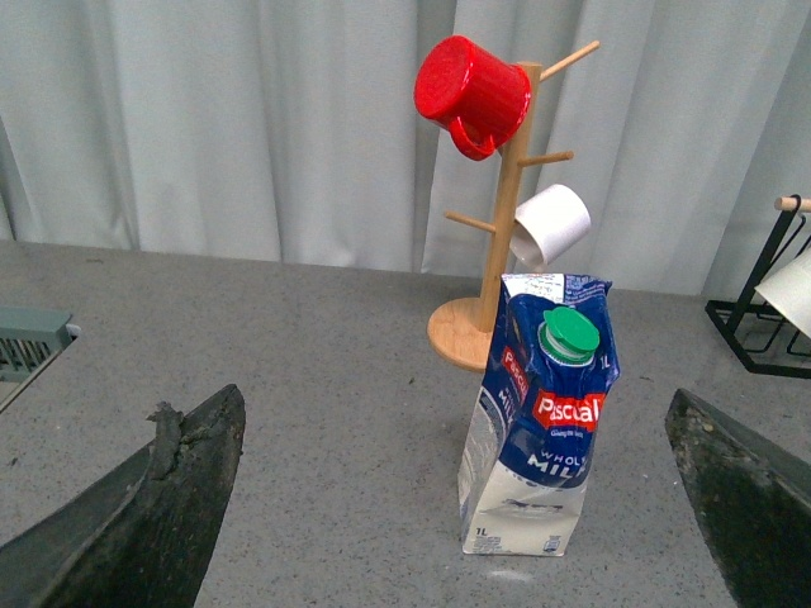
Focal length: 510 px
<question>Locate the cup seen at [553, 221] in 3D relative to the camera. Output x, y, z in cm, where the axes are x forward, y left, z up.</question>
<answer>(50.6, -14.8, 9.1)</answer>
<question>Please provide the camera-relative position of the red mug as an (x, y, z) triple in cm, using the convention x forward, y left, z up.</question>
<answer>(38.3, -4.9, 16.8)</answer>
